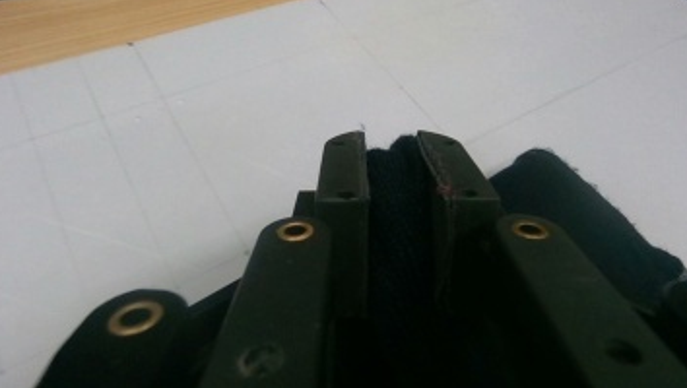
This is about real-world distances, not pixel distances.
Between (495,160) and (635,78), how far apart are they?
0.141m

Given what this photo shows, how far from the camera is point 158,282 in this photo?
0.172 meters

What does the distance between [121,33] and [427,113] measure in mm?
202

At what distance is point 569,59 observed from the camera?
277mm

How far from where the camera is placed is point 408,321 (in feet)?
0.291

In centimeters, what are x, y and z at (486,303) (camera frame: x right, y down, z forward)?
(2.8, 2.1, 8.0)

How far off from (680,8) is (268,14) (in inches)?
12.87

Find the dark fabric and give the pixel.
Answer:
(577, 206)

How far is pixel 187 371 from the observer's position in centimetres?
6.2

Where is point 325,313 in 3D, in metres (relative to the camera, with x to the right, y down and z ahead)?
(-0.002, 0.017, 0.059)

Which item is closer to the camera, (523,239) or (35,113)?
(523,239)

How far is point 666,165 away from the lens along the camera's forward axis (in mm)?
232

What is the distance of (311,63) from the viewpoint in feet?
0.823

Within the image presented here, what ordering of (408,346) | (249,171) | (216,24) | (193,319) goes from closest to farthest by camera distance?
(193,319) < (408,346) < (249,171) < (216,24)

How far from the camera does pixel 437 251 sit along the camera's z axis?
9.0 cm

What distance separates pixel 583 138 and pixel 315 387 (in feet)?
0.803

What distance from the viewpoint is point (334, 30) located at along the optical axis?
0.270 metres

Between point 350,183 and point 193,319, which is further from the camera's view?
point 350,183
